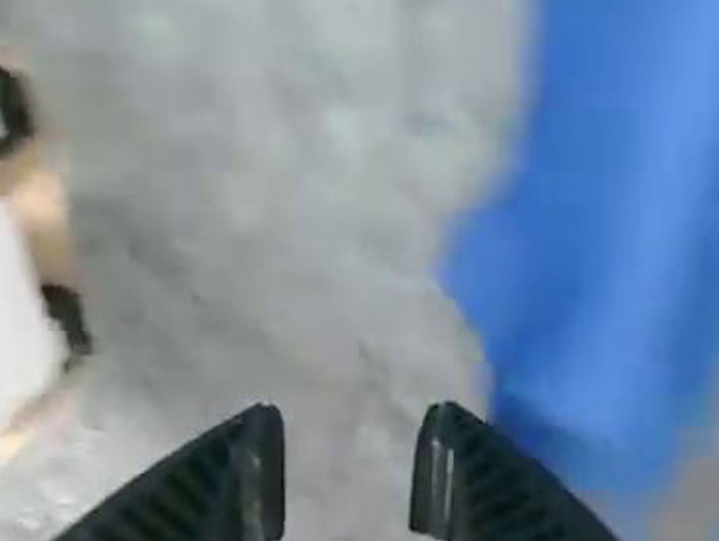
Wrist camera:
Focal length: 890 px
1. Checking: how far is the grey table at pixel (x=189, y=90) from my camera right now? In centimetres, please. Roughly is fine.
Maybe 18 cm.
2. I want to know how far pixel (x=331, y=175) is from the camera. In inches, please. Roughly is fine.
Roughly 7 in.
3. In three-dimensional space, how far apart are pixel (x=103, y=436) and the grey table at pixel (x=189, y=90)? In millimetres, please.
Around 100 mm, point to point.
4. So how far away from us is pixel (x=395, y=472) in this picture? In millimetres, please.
About 206 mm.
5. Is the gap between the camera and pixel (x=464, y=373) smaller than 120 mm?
No
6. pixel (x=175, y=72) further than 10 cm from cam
Yes
